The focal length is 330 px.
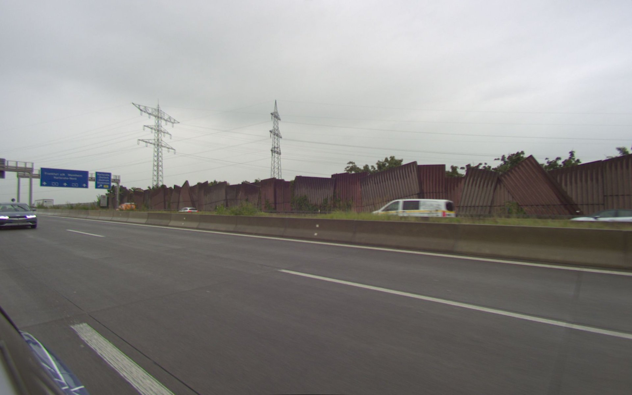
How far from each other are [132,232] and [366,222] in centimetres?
1320

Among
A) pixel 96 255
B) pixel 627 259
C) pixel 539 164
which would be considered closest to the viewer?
pixel 627 259

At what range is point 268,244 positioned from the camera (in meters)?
11.8

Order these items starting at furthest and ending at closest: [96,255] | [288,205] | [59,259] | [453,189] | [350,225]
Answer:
[288,205]
[453,189]
[350,225]
[96,255]
[59,259]

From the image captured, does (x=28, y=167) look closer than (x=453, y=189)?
No

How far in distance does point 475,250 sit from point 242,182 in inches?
2215

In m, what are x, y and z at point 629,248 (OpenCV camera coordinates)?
(6.84, 1.08, 7.05)

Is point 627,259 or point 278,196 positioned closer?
point 627,259

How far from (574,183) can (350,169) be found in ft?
86.1

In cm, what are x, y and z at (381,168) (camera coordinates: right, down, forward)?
(876, -340, 4107)

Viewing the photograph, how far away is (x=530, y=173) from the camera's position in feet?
85.2

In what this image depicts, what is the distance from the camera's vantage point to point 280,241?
12.5 meters

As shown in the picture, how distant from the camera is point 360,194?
36.6 m

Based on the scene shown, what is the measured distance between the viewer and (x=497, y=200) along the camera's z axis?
90.7ft

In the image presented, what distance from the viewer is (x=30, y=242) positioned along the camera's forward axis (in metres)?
13.7

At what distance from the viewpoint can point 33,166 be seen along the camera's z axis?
200 ft

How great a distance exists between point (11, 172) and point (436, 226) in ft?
248

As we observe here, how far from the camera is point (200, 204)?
194 feet

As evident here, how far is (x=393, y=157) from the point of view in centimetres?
4058

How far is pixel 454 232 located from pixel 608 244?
3.27 m

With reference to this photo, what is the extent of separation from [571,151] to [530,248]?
32.1 m

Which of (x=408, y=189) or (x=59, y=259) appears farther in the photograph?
(x=408, y=189)

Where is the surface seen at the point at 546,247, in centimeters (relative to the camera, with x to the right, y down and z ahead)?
(568, 119, 794)
